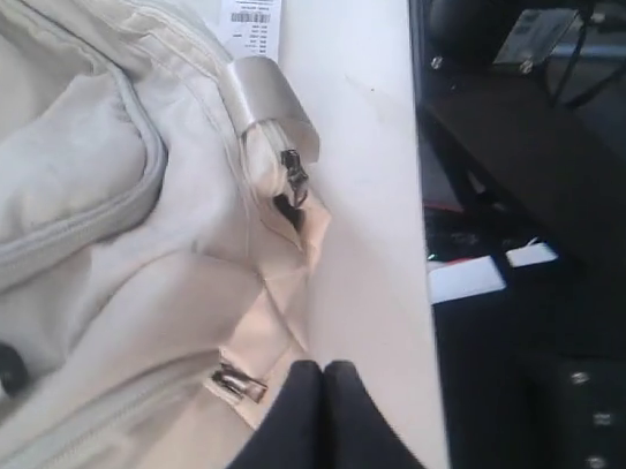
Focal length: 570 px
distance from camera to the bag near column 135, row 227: 28.8 cm
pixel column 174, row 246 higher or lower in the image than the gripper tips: higher
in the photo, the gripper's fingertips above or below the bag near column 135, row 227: below
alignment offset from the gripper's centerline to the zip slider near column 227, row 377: left by 4.9 cm, then down by 10.0 cm
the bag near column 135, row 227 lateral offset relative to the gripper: left by 9.2 cm
